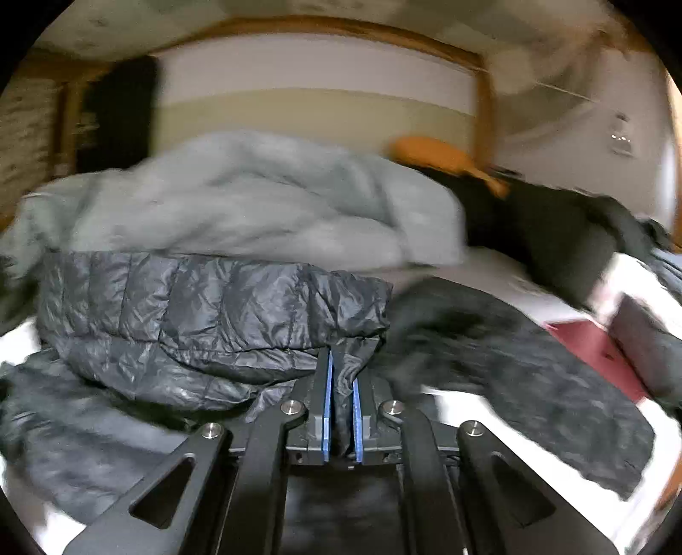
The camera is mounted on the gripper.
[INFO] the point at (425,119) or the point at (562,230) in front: The point at (562,230)
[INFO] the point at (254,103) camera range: 32.2 inches
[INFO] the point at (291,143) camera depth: 23.0 inches
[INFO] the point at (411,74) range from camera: 33.3 inches
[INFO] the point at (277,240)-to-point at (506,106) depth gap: 9.5 inches
